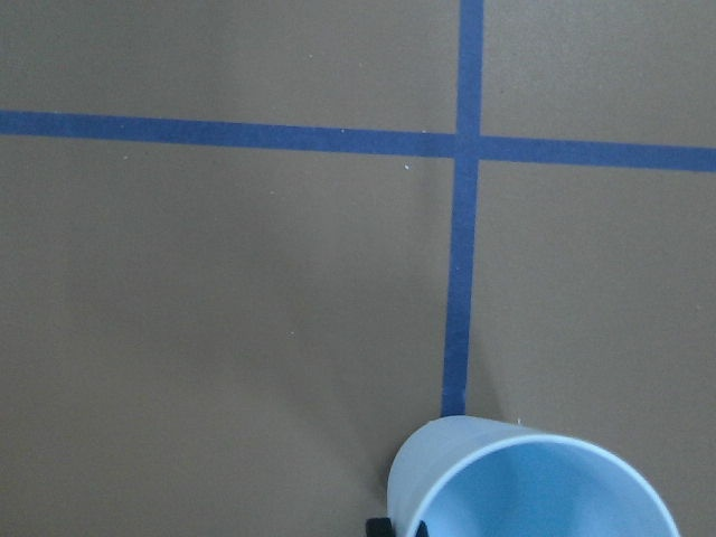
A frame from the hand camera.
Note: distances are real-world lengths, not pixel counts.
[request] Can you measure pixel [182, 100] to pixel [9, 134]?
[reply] Around 7.5cm.
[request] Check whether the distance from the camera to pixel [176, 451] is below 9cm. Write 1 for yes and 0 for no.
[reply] 0
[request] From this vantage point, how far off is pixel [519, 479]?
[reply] Around 21.2cm.
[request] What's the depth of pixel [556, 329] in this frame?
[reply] Around 21.6cm.
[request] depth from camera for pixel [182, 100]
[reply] Around 21.6cm.
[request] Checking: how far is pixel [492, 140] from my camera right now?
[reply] Around 21.5cm.
